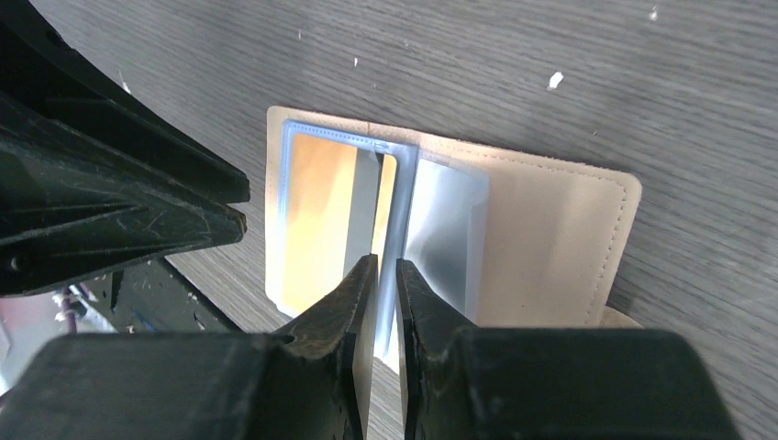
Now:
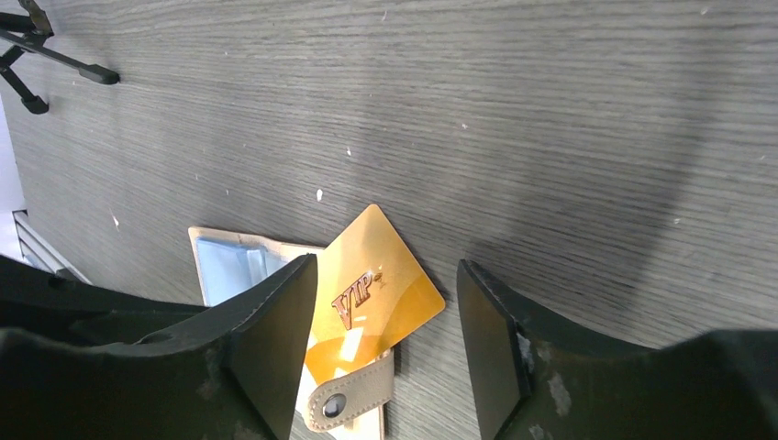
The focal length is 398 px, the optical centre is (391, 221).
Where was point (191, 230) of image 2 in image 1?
[271, 111]
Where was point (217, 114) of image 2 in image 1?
out of view
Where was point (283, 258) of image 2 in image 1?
[451, 169]
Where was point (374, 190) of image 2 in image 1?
[687, 82]
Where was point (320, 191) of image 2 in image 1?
[560, 74]
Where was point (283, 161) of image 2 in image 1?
[495, 22]
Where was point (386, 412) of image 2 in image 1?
hidden
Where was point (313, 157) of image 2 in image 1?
[565, 19]
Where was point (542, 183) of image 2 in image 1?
out of view
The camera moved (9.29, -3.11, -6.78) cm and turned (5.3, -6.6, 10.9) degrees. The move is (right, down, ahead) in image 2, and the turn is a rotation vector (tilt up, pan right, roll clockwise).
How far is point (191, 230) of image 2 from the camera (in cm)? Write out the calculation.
In image 1: (271, 111)
Lens distortion: small
With the camera's turn undone = (271, 111) rotated by (-5.3, 6.6, -10.9) degrees = (307, 171)
Shift in x = 307 - 191 = 116 px
Pixels from centre = 307 - 391 = -84 px
Depth = (focal length * move right - pixels from centre * move ahead) / shift = (398 * 9.29 - (-84) * (-6.78)) / 116 = (3697.42 - 569.52) / 116 = 3127.9 / 116 = 27.0 cm
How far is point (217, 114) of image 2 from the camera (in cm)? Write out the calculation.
In image 1: out of view, so can't triangulate
Depth ~ 22.8 cm
